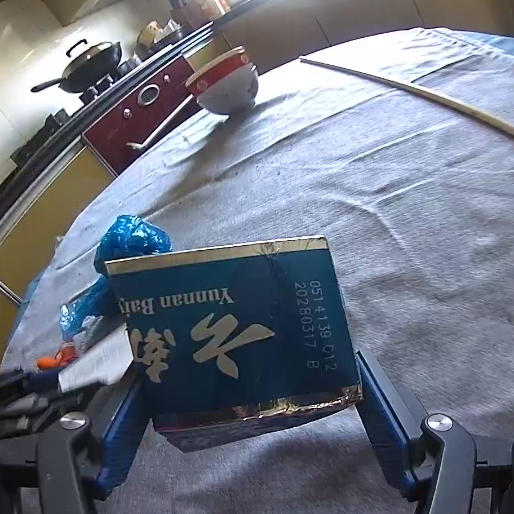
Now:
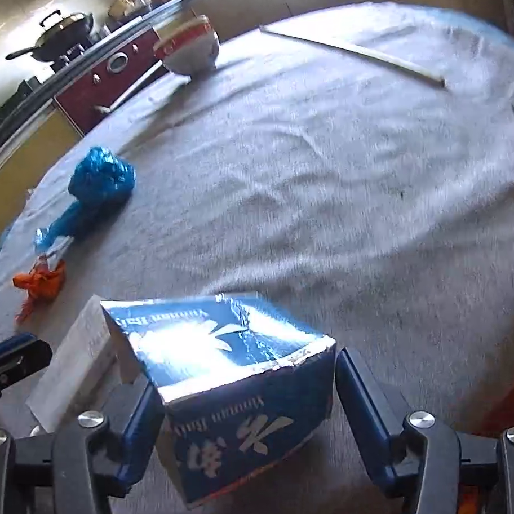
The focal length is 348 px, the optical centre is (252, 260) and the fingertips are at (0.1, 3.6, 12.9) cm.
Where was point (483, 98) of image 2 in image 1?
out of view
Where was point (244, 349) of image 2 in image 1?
out of view
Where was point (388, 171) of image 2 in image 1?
[490, 279]
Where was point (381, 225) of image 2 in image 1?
[488, 368]
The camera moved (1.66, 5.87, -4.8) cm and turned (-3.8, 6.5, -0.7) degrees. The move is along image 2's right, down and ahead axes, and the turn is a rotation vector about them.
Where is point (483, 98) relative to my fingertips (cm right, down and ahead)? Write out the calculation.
In image 1: out of view, so can't triangulate
Depth by eye ≈ 20.5 cm
Right of the camera ≈ 18.1 cm
Down from the camera ≈ -12.7 cm
From the fingertips = (right, down, depth) - fingertips = (18.1, -12.7, 20.5) - (0.1, 3.6, 12.9) = (18.0, -16.3, 7.6) cm
Between the fingers? no
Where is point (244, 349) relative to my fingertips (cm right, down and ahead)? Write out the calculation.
In image 1: out of view, so can't triangulate
Depth by eye ≈ 11.0 cm
Right of the camera = (x - centre x) × depth / focal length = (244 - 252) × 11.0 / 348 = -0.3 cm
Down from the camera = (y - centre y) × depth / focal length = (349 - 260) × 11.0 / 348 = 2.8 cm
From the fingertips = (right, down, depth) - fingertips = (-0.3, 2.8, 11.0) - (0.1, 3.6, 12.9) = (-0.4, -0.8, -1.9) cm
Between the fingers? maybe
